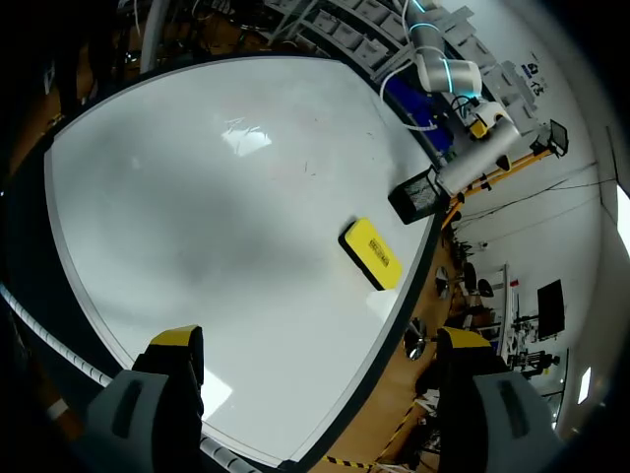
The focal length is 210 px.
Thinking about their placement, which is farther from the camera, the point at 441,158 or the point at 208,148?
the point at 441,158

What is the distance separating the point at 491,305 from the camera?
2170 millimetres

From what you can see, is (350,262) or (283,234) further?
(350,262)

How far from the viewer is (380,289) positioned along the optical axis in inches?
11.74

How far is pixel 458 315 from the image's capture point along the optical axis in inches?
47.37

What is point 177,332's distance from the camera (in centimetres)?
7.2

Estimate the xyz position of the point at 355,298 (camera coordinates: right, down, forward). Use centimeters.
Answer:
(5.0, 7.9, 27.9)

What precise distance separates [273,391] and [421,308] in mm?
1821

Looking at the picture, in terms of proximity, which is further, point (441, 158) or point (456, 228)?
point (456, 228)

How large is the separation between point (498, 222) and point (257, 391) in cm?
288.5

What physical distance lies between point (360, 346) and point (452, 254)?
2.699 meters

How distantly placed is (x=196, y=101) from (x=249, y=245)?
0.805ft

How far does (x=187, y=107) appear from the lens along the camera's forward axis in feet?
0.698

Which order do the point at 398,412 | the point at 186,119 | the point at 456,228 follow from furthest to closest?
the point at 456,228
the point at 398,412
the point at 186,119

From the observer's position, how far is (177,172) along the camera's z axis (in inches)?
7.52

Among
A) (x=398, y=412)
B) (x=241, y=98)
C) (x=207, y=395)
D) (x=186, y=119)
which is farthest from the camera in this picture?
(x=398, y=412)

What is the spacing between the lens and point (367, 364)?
10.21 inches

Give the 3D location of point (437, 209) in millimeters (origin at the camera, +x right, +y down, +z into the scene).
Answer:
(218, -59, 339)

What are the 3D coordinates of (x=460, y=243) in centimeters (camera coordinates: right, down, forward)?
(194.7, 3.6, 241.9)

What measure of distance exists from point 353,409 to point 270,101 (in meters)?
0.516

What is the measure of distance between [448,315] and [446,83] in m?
2.324

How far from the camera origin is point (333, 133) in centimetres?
36.2

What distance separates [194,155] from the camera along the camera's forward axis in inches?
8.17
